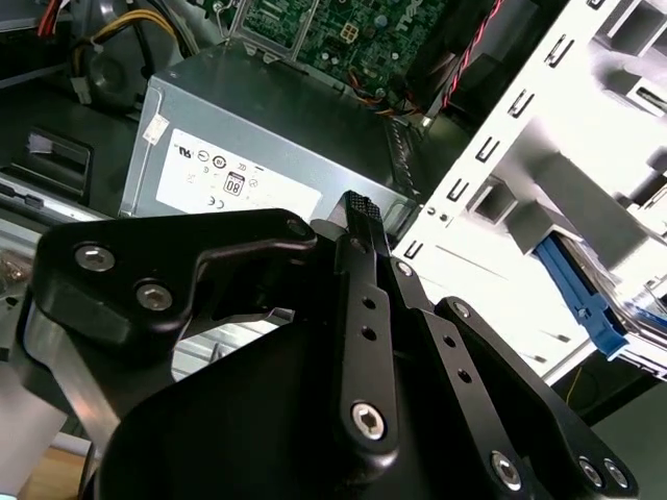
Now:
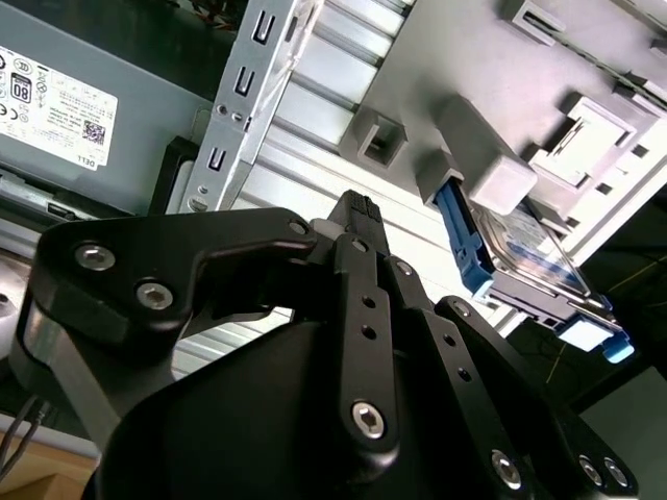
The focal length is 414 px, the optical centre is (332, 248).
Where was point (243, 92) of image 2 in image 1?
[453, 198]
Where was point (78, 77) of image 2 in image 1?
[290, 176]
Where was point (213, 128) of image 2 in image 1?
[417, 225]
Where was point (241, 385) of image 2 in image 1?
on the gripper
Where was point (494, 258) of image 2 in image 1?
[622, 320]
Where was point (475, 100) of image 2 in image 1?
[574, 159]
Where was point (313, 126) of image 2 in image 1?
hidden
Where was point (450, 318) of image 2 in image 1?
on the gripper
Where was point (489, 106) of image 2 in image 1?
[586, 164]
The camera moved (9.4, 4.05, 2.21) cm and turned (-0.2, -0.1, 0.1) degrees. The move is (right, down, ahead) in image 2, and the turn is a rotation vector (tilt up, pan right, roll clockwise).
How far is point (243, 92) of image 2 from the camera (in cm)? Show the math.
In image 1: (453, 198)
Lens distortion: small
Without the rotation = (453, 198) rotated by (0.2, 0.1, -0.1) degrees = (454, 196)
Shift in x = 454 − 243 = 211 px
Pixels from centre = 454 − 332 = 122 px
Depth = (focal length × move right − pixels from centre × move ahead) / shift = (414 × 9.4 − 122 × 2.21) / 211 = (3891.6 − 269.62) / 211 = 3621.98 / 211 = 17.2 cm
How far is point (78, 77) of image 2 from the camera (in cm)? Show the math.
In image 1: (290, 176)
Lens distortion: small
Without the rotation = (290, 176) rotated by (0.2, 0.1, -0.1) degrees = (291, 175)
Shift in x = 291 − 78 = 213 px
Pixels from centre = 291 − 332 = -41 px
Depth = (focal length × move right − pixels from centre × move ahead) / shift = (414 × 9.4 − (-41) × 2.21) / 213 = (3891.6 − (-90.61)) / 213 = 3982.21 / 213 = 18.7 cm
